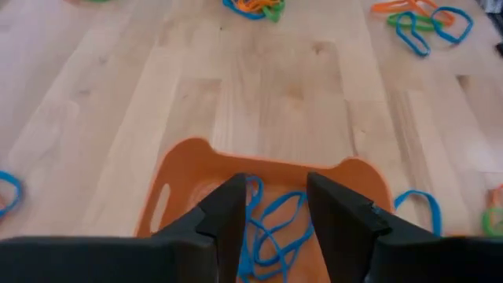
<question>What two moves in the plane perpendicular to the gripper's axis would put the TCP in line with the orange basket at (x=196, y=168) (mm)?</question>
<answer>Left 56 millimetres and down 34 millimetres</answer>
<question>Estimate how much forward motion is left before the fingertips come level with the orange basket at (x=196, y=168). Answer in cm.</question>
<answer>About 9.0 centimetres</answer>
